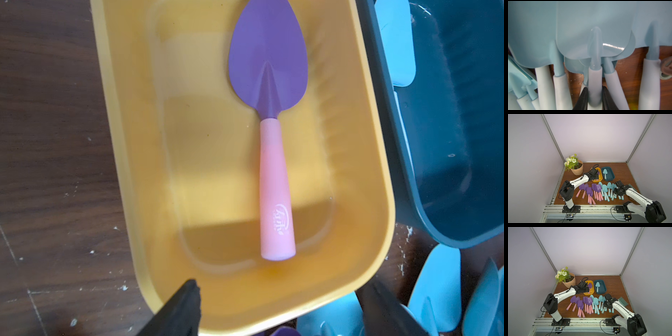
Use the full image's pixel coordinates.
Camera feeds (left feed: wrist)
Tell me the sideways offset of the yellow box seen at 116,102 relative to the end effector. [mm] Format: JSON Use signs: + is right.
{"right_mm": -88}

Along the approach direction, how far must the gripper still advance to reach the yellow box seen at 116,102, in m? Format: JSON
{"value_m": 0.062}

